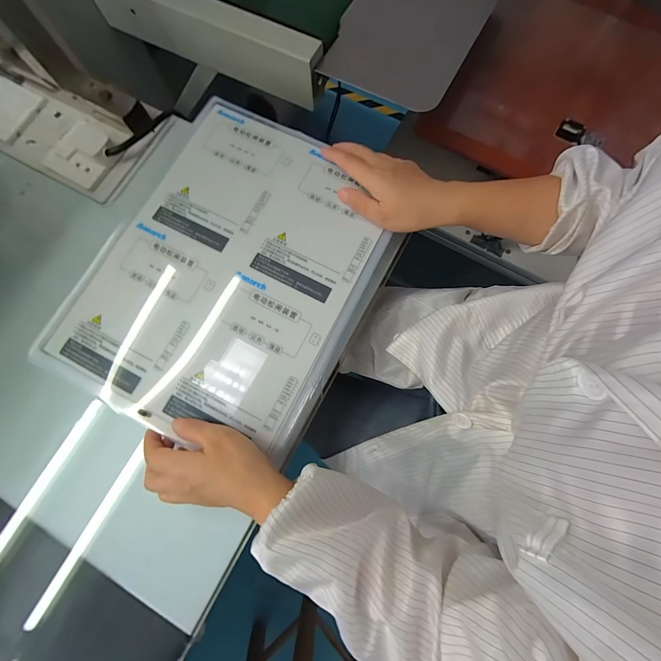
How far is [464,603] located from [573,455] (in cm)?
12.5

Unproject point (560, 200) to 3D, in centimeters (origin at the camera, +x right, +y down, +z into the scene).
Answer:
(22.9, -12.9, 30.5)

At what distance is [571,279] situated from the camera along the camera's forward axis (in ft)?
0.816

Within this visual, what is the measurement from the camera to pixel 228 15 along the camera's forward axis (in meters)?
0.440

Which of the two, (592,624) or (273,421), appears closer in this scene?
(592,624)

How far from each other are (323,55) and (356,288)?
35.4 centimetres

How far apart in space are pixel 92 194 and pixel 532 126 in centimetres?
107.1

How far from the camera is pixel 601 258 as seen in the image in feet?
0.754

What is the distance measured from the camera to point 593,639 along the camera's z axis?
12.5cm

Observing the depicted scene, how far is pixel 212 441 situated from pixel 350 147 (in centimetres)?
35.9

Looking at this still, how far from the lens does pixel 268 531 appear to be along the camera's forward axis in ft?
0.763

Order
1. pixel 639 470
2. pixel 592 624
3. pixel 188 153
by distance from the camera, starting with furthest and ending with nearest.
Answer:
pixel 188 153 > pixel 639 470 > pixel 592 624

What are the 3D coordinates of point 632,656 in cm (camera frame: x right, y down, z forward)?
(11.3, 12.2, 11.5)

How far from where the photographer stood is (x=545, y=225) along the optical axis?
32.1cm

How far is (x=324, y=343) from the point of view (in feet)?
1.102

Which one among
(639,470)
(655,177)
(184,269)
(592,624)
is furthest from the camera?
(184,269)

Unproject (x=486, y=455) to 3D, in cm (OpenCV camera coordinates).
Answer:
(14.5, 11.6, 28.6)

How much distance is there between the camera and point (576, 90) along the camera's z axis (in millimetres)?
775

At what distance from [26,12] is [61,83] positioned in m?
0.069

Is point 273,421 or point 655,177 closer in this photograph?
point 655,177

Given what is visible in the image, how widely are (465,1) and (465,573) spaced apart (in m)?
1.185

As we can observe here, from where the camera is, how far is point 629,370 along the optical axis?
156 mm

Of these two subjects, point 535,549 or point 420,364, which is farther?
point 420,364
